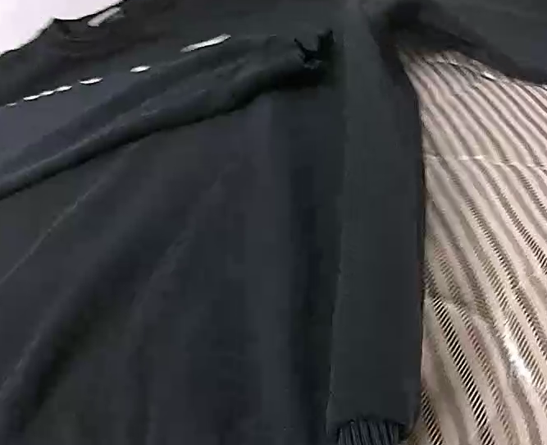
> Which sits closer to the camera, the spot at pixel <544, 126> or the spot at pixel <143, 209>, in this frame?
The spot at pixel <143, 209> is in front.
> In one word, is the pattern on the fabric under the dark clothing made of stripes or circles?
Stripes
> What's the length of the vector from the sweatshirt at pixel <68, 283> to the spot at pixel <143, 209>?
Somewhere around 5.4 centimetres.
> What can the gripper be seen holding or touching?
No gripper is visible in the photo, so it can't be seen holding or touching anything.
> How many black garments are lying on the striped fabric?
There is one black garment on the striped fabric.
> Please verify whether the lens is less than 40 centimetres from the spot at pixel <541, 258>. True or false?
True.
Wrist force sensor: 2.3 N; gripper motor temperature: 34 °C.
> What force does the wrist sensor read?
The wrist force sensor reads 2.3 N.
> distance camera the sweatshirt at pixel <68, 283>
It's roughly 21.3 centimetres from the lens.
